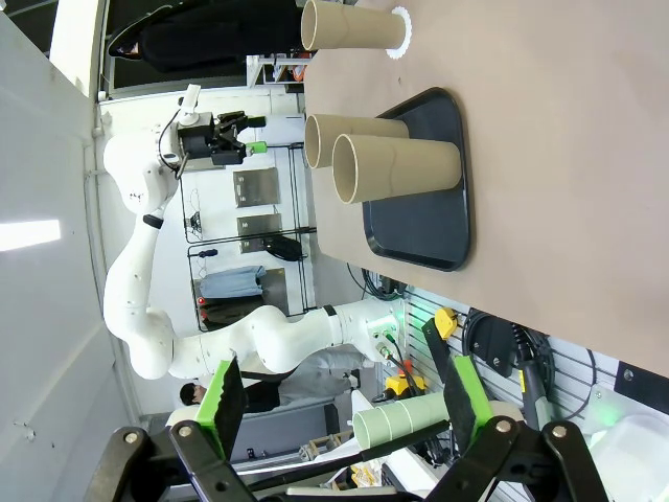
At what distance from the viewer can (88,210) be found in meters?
3.483

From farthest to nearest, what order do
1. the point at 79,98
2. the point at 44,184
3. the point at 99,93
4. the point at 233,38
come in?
the point at 99,93 → the point at 79,98 → the point at 44,184 → the point at 233,38

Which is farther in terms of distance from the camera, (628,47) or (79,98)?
(79,98)

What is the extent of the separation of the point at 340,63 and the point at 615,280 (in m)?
0.766

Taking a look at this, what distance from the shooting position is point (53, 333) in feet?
7.681

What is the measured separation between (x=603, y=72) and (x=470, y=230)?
0.268 m

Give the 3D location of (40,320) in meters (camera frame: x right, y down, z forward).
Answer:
(-2.160, 0.437, 2.153)

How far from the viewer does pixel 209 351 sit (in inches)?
35.90

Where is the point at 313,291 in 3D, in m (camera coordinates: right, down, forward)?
(-0.272, 0.373, 4.634)

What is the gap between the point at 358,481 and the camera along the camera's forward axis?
1246 mm

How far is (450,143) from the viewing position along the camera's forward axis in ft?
1.582

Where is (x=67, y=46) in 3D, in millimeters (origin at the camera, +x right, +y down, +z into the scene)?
(-2991, -2392, 2965)

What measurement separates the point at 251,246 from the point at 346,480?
3.298 metres

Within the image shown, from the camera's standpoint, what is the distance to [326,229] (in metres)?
1.088

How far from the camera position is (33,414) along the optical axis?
5.512ft

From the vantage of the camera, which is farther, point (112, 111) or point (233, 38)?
point (112, 111)

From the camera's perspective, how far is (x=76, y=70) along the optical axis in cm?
309.3

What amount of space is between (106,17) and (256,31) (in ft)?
9.671

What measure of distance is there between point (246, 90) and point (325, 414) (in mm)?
4363

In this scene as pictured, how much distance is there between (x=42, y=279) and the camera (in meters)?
2.283

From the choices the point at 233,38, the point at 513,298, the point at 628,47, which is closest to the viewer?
the point at 628,47

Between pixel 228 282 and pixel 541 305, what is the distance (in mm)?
3925

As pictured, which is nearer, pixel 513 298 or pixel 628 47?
pixel 628 47
